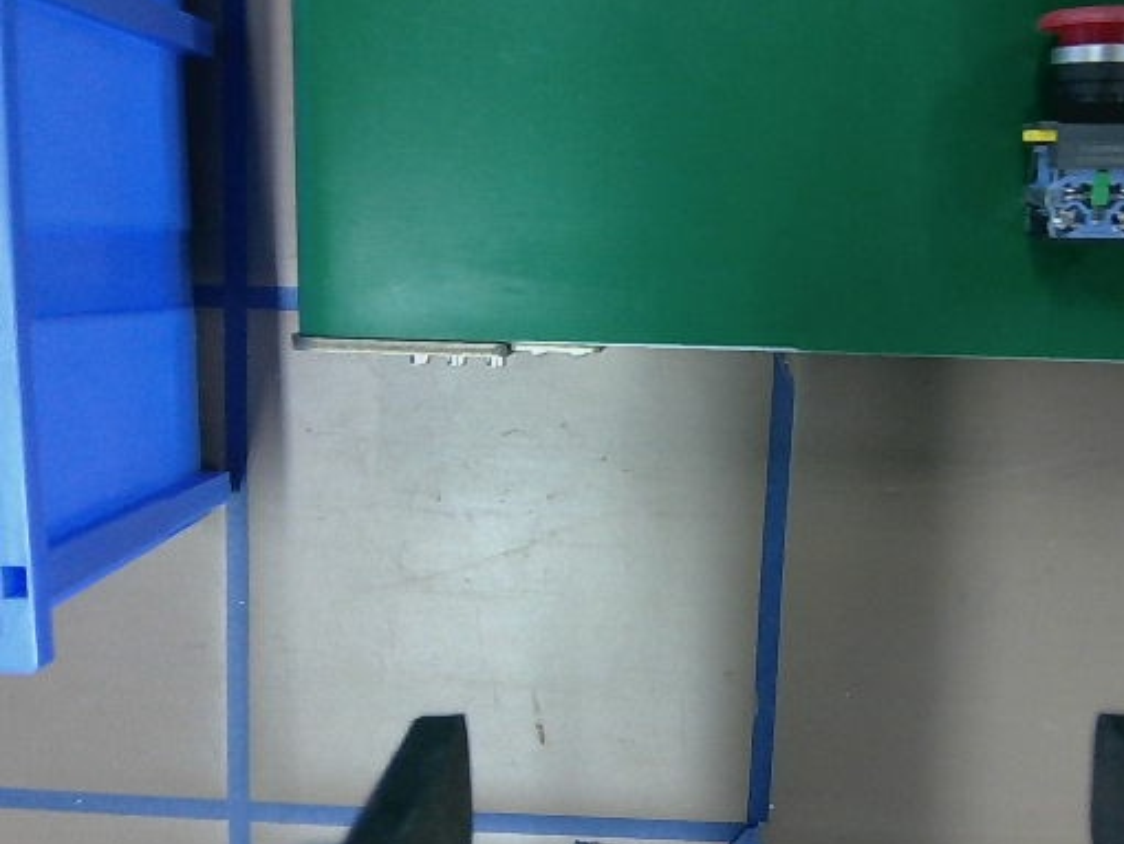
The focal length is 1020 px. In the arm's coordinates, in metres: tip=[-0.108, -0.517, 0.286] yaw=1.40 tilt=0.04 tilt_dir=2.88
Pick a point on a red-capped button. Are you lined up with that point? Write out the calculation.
Red-capped button: at (1109, 23)
Spot straight below the gripper: (742, 448)
Offset right in the image ≈ 0.126 m
Offset up in the image ≈ 0.158 m
Image right, in the arm's axes = (cos(yaw), sin(yaw)) = (cos(1.40), sin(1.40)) = (0.170, 0.985)
Image up, in the arm's axes = (-sin(yaw), cos(yaw)) = (-0.985, 0.170)
Move = offset right · image right + offset up · image up = 0.126 · (0.170, 0.985) + 0.158 · (-0.985, 0.170) = (-0.134, 0.151) m
Goal = tip + move = (-0.108, -0.517) + (-0.134, 0.151) = (-0.242, -0.366) m
Distance to move = √((-0.134)² + 0.151²) = 0.202 m
Lined up (within 0.02 m)? 0.202 ≥ 0.02, so no
